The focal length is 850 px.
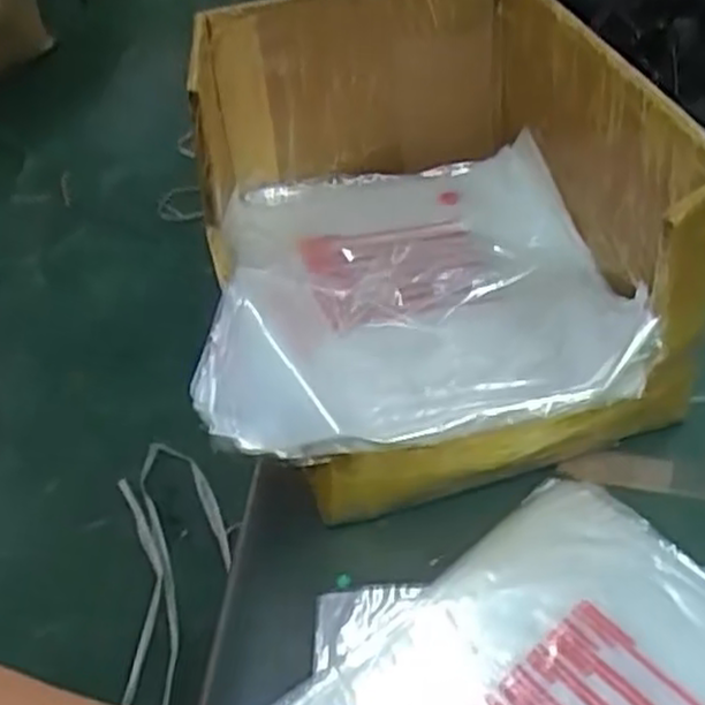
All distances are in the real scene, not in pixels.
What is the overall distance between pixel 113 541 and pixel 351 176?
89.2 centimetres

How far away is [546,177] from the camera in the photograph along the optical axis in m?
0.80

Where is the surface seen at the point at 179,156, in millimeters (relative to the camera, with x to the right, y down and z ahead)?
(-401, -461, 2005)

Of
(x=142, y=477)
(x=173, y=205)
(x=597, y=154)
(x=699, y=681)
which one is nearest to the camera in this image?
(x=699, y=681)

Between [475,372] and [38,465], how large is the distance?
1.30m

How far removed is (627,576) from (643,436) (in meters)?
0.12

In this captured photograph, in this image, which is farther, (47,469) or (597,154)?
(47,469)

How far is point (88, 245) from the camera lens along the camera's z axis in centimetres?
201.5

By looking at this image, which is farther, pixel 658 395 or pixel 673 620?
pixel 658 395

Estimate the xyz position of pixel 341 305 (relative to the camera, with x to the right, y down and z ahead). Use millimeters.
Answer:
(-7, -34, 611)

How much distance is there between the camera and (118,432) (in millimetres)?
1633

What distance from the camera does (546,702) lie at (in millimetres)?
510

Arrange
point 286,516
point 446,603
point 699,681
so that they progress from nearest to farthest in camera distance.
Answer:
point 699,681 → point 446,603 → point 286,516

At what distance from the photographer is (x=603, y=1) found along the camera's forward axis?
3.346 feet

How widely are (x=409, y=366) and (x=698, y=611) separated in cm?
24.5

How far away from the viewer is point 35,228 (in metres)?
2.07

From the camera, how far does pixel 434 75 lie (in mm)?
801

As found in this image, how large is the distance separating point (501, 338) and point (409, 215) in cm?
24.0

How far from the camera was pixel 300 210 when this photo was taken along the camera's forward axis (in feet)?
2.73

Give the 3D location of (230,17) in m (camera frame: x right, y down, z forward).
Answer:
(-0.105, -0.294, 0.742)

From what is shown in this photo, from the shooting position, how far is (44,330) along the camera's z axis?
6.332ft

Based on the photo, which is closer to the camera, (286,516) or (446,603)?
(446,603)

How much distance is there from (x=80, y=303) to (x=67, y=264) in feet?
0.41
